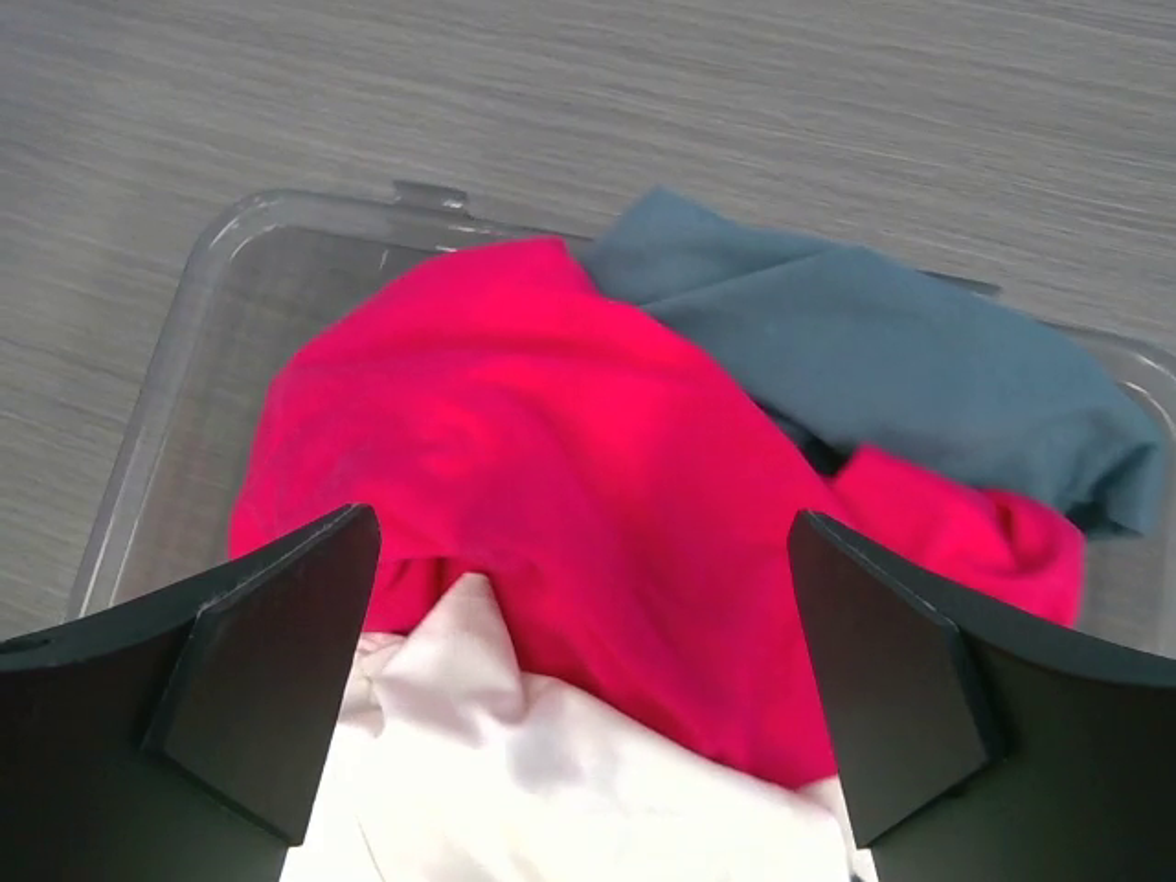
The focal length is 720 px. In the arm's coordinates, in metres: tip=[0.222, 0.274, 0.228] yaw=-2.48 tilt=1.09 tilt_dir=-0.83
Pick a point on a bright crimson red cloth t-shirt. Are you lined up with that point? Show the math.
Bright crimson red cloth t-shirt: pixel (541, 441)
Spot straight below the gripper: (620, 551)
Offset right in the image ≈ -0.025 m
Offset up in the image ≈ 0.036 m
Image right, in the arm's axes = (cos(yaw), sin(yaw)) = (cos(-2.48), sin(-2.48)) = (-0.789, -0.614)
Image up, in the arm's axes = (-sin(yaw), cos(yaw)) = (0.614, -0.789)
Move = offset right × image right + offset up × image up = -0.025 × (-0.789, -0.614) + 0.036 × (0.614, -0.789) = (0.042, -0.013) m
Goal = tip + move = (0.222, 0.274) + (0.042, -0.013) = (0.264, 0.261) m
Length of the move = √(0.042² + (-0.013)²) = 0.044 m
Lined up (within 0.02 m)? 0.044 ≥ 0.02, so no
